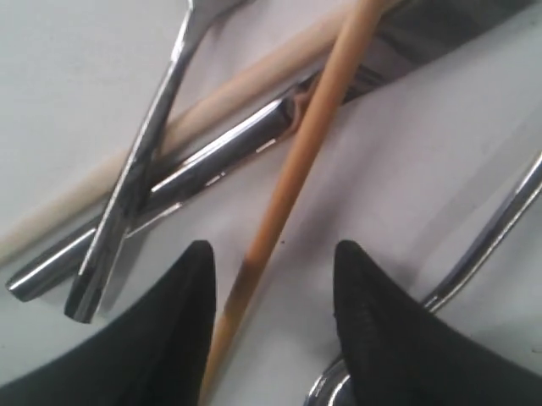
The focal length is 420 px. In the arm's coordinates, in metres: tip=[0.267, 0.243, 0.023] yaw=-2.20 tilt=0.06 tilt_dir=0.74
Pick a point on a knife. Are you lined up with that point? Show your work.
Knife: pixel (203, 170)
Spot straight below the gripper: (272, 258)
Gap right in the picture ≈ -0.022 m
Gap up in the picture ≈ 0.031 m
Picture right, in the arm's axes = (cos(yaw), sin(yaw)) = (cos(-2.20), sin(-2.20)) = (-0.589, -0.808)
Picture up, in the arm's axes = (-sin(yaw), cos(yaw)) = (0.808, -0.589)
Move = gap right × picture right + gap up × picture up = -0.022 × (-0.589, -0.808) + 0.031 × (0.808, -0.589) = (0.038, 0.000) m
New position = tip + move = (0.267, 0.243) + (0.038, 0.000) = (0.305, 0.243) m
Length of the move = √(0.038² + 0.000²) = 0.038 m
Lined up (within 0.02 m)? 0.038 ≥ 0.02, so no
